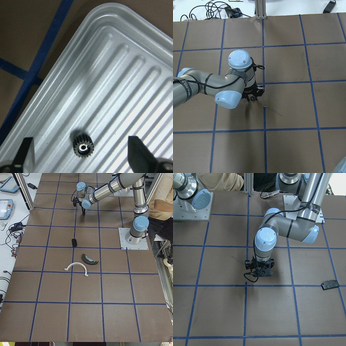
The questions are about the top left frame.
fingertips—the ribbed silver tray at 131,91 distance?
8.0 cm
